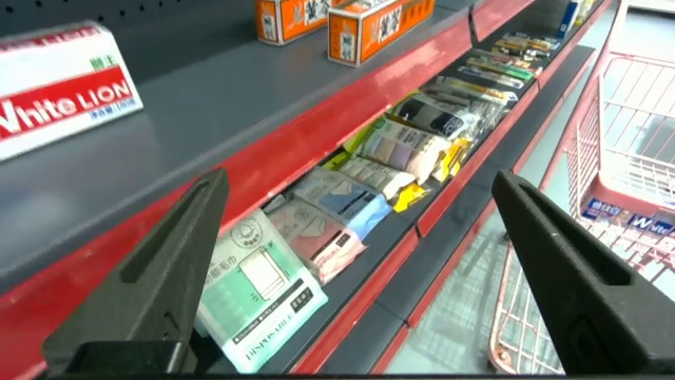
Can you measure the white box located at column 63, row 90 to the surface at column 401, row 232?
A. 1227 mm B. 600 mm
B.
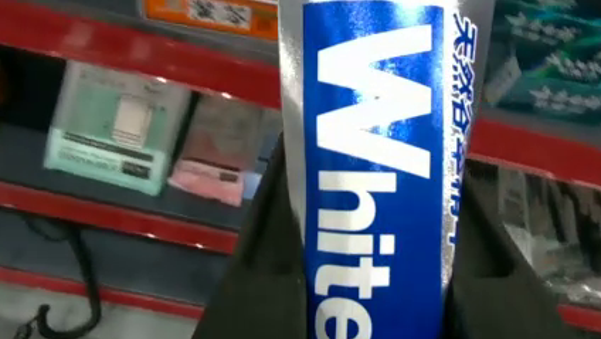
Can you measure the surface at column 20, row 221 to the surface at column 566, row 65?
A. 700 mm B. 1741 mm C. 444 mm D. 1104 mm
D.
